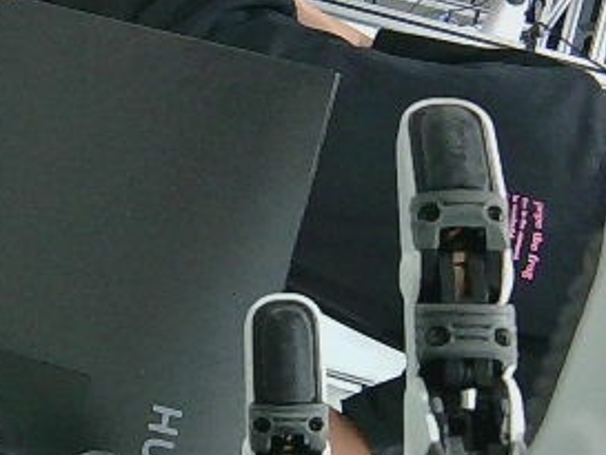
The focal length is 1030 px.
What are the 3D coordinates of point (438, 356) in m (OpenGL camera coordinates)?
(0.024, -0.023, -0.186)

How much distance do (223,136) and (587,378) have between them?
53.7 cm

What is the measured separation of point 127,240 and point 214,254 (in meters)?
0.05

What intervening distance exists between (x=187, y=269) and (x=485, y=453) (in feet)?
1.43

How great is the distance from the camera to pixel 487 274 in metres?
0.19

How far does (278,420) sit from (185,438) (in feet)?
1.29

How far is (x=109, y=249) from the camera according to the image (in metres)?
0.61

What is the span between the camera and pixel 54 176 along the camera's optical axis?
61.1 cm

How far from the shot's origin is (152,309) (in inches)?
23.95

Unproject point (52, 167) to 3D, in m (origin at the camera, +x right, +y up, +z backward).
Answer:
(-0.150, 0.036, -0.611)

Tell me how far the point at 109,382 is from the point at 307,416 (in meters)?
0.40

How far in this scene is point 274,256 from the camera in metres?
0.61

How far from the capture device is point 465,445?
0.18 m

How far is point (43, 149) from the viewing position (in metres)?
0.61

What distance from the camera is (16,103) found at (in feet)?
2.01

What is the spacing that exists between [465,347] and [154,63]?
1.486 ft

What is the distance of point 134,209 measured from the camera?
608 millimetres

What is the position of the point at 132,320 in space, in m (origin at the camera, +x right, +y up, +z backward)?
(-0.102, -0.056, -0.609)
